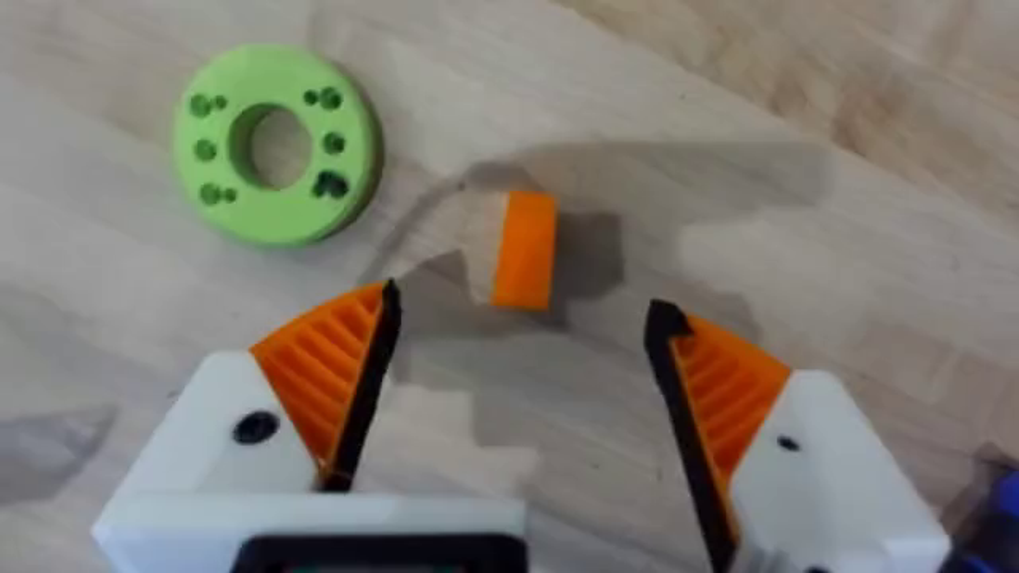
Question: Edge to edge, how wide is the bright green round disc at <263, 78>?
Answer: Roughly 90 mm.

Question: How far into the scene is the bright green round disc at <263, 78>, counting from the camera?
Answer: The depth is 254 mm.

